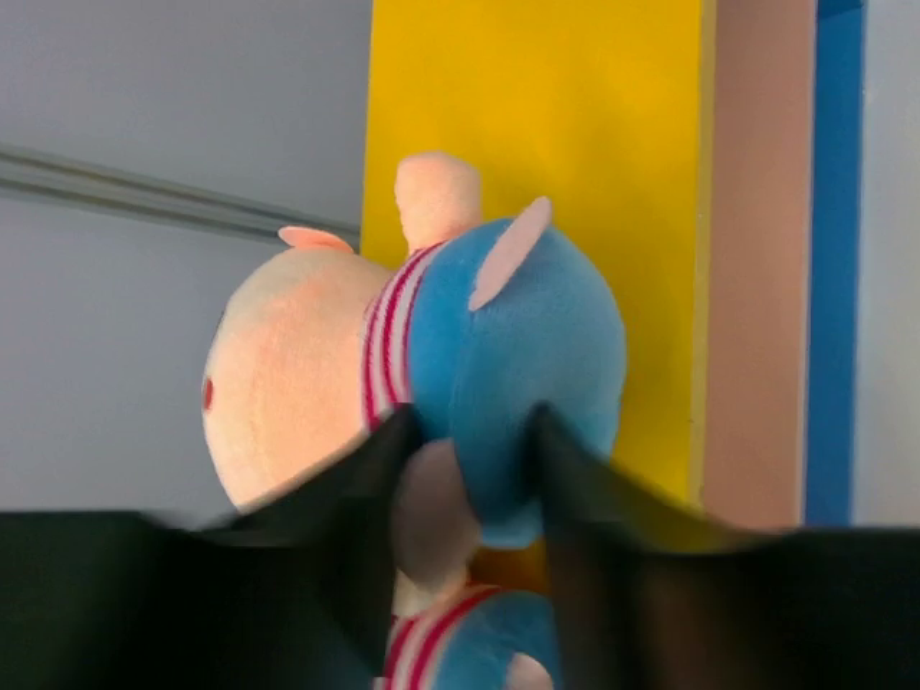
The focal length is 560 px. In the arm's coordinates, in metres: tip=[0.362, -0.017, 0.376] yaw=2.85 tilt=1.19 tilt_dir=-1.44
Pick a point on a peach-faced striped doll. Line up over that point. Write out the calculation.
Peach-faced striped doll: pixel (503, 331)
Where the gripper would land: (631, 419)
Gap right in the picture: about 0.027 m (measured in the arm's xy plane; from this camera angle, the point appears left of the landing spot)
Gap up in the picture: about 0.018 m
Picture right, in the arm's axes = (cos(yaw), sin(yaw)) = (cos(2.85), sin(2.85)) = (-0.958, 0.287)
Picture up, in the arm's axes = (-sin(yaw), cos(yaw)) = (-0.287, -0.958)
Move = gap right * picture right + gap up * picture up = 0.027 * (-0.958, 0.287) + 0.018 * (-0.287, -0.958) = (-0.031, -0.009) m
Target = tip + move = (0.362, -0.017) + (-0.031, -0.009) = (0.331, -0.026) m
Distance to move = sqrt((-0.031)^2 + (-0.009)^2) = 0.032 m
Lined up before the move (within 0.02 m)? 0.032 >= 0.02, so no
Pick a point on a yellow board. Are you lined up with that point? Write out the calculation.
Yellow board: pixel (604, 117)
Where the gripper would land: (631, 419)
Gap right in the picture: about -0.002 m
Gap up in the picture: about 0.117 m
Picture right, in the arm's axes = (cos(yaw), sin(yaw)) = (cos(2.85), sin(2.85)) = (-0.958, 0.287)
Picture up, in the arm's axes = (-sin(yaw), cos(yaw)) = (-0.287, -0.958)
Move = gap right * picture right + gap up * picture up = -0.002 * (-0.958, 0.287) + 0.117 * (-0.287, -0.958) = (-0.032, -0.113) m
Target = tip + move = (0.362, -0.017) + (-0.032, -0.113) = (0.330, -0.130) m
Distance to move = sqrt((-0.032)^2 + (-0.113)^2) = 0.117 m
Lined up (within 0.02 m)? 0.117 >= 0.02, so no
